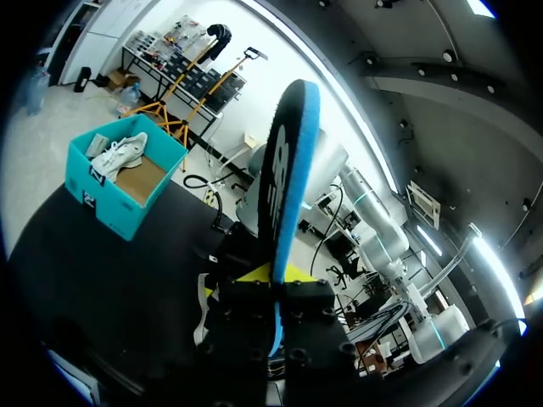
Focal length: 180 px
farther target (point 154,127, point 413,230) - point 413,230
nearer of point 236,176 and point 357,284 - point 236,176
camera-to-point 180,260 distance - 47.0 centimetres
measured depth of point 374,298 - 106.6 centimetres
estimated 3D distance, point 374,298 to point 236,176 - 305.2 centimetres
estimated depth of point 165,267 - 40.8 centimetres
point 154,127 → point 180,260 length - 51.7 centimetres
